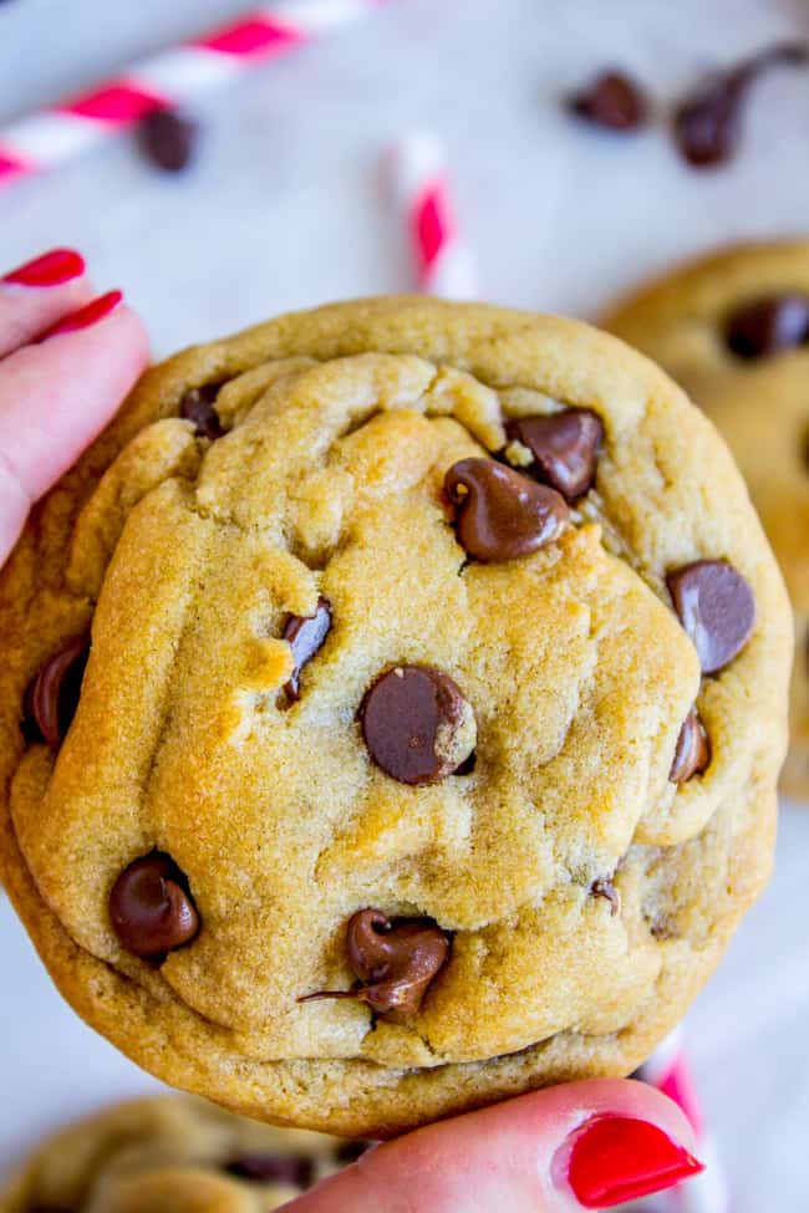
[request] How wide must the gripper open to fit around the chocolate chip at pixel column 392, row 962, in centimetres?
[reply] 1.1 cm
[request] Figure out the length of the baked cookie top at pixel column 747, row 401. Answer in centimetres.
[reply] 7.8 cm
[request] Quick one: depth of the chocolate chip at pixel column 392, row 962, in centimetres?
[reply] 20.1 cm
